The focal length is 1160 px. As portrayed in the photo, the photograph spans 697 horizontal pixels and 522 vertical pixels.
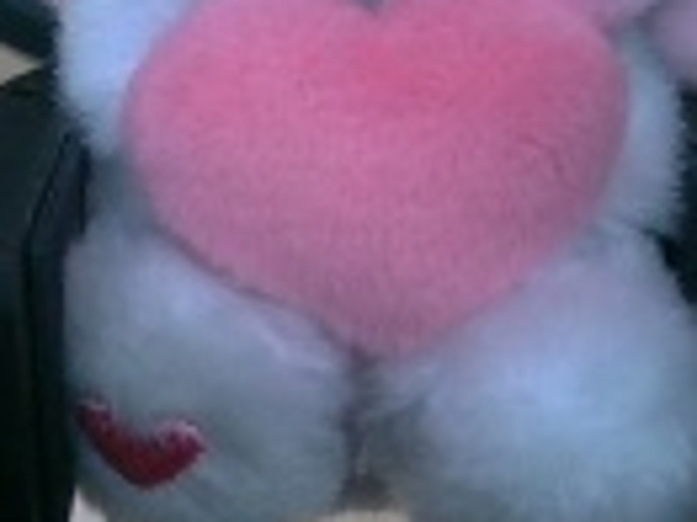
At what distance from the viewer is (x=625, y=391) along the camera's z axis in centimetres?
7.6

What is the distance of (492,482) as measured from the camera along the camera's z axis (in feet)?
0.250

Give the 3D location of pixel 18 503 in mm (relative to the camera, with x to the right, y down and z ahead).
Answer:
(-22, 16, 79)

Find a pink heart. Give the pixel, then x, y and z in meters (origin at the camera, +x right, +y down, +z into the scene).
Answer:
(369, 125), at (0.001, -0.008, 0.070)

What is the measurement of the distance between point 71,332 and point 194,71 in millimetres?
22

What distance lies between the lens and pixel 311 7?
0.073 meters

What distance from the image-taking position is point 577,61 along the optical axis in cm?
7.3

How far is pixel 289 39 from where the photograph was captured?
72 millimetres

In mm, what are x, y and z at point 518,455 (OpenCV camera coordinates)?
(10, 12, 75)

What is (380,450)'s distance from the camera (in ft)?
0.266

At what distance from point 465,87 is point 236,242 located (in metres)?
0.017

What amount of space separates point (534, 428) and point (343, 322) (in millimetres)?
14

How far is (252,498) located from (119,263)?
1.9 centimetres

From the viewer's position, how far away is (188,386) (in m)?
0.079

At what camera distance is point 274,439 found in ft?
0.261
